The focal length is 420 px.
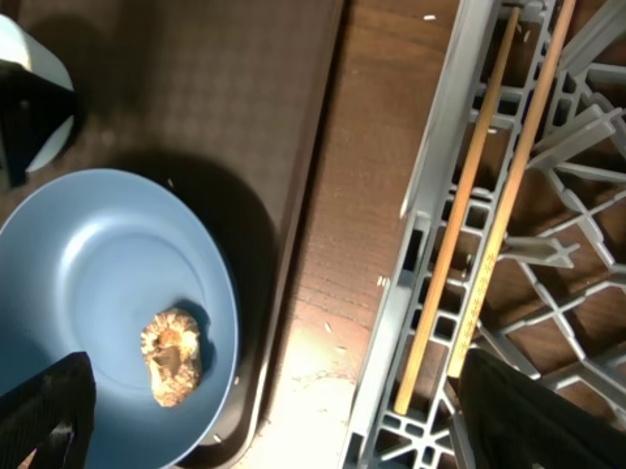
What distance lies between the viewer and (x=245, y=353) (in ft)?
0.953

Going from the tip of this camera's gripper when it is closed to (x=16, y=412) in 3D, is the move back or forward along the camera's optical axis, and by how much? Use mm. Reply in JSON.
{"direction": "back", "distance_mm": 26}

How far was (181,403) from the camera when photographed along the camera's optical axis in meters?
0.286

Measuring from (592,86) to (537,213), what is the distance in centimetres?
7.5

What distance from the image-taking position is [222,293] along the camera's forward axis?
287mm

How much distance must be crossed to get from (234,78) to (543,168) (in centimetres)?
20.6

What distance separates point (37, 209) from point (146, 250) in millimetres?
78

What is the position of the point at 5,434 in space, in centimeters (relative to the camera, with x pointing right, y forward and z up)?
(-5.1, 6.6, -3.3)

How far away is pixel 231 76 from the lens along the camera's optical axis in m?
0.298

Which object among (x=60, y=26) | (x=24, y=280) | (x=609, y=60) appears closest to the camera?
(x=609, y=60)

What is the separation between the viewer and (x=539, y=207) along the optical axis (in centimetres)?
25.6

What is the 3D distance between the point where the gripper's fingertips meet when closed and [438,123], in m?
0.127

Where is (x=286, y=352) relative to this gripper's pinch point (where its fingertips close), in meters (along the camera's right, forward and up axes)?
(-0.011, 0.194, -0.046)

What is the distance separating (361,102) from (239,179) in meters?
0.097

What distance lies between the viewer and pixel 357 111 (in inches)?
11.04

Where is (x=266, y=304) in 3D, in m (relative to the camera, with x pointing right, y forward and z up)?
(-0.032, 0.288, -0.047)

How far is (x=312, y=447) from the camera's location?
0.284 metres

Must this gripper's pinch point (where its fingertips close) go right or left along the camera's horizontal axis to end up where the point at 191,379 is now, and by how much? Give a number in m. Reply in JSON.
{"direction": "left", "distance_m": 0.073}

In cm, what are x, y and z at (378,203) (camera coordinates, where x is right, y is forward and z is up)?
(4.2, 27.7, 2.0)

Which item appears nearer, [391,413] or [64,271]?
[391,413]

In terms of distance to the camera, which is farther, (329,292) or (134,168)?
(134,168)

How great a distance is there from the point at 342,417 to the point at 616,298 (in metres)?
0.174

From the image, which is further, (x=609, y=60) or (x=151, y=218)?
(x=151, y=218)

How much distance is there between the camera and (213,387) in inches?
10.98

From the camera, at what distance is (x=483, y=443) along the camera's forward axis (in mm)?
87

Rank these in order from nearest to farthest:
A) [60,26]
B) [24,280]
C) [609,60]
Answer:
[609,60] < [24,280] < [60,26]

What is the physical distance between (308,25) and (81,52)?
0.619 ft
